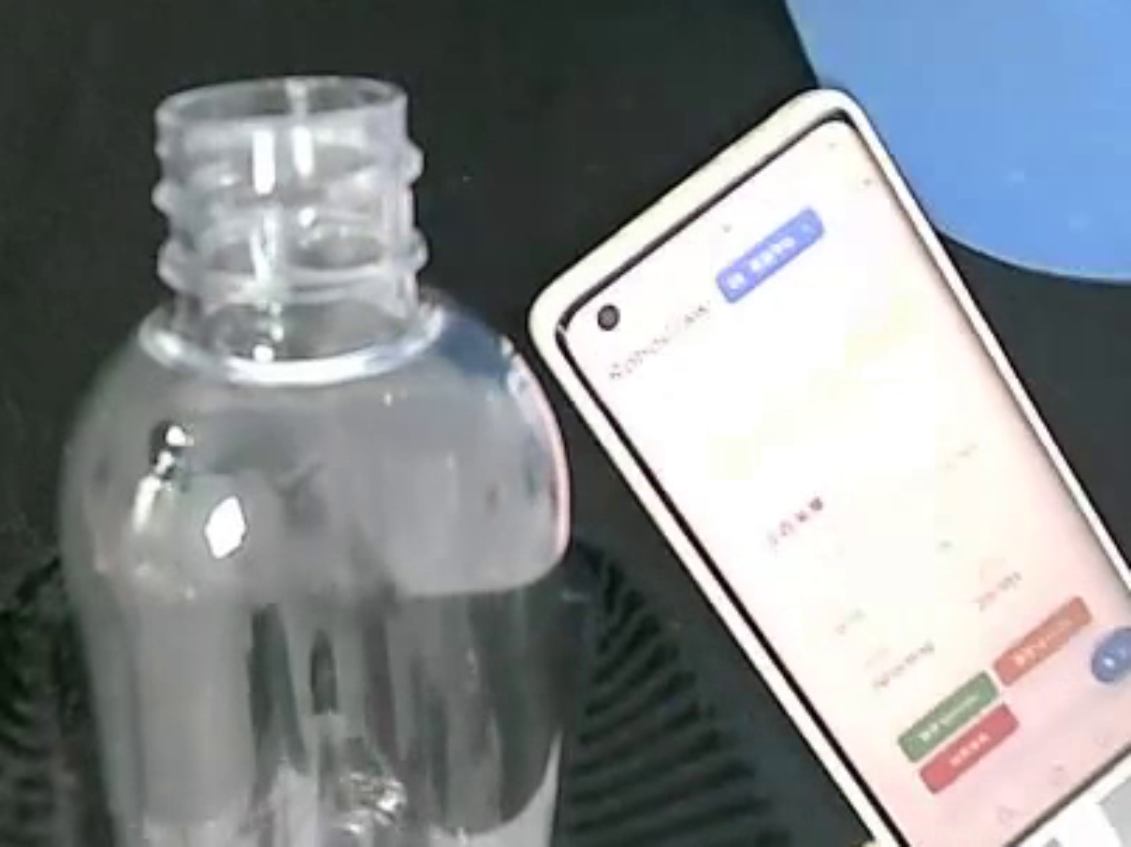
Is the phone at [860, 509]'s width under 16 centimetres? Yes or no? Yes
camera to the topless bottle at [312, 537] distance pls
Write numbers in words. Eleven centimetres
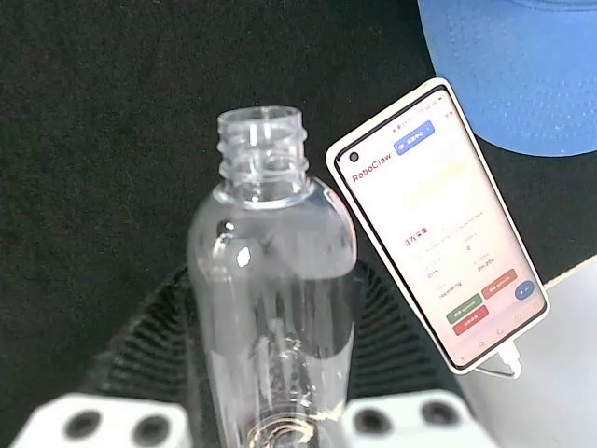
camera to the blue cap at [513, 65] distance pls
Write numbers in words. Twenty-one centimetres
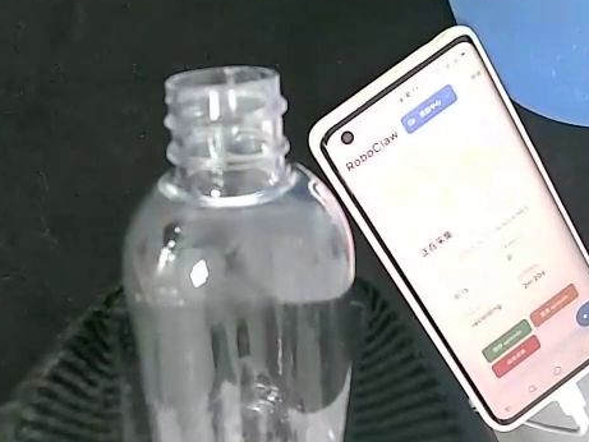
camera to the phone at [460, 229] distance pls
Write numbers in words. Twenty-three centimetres
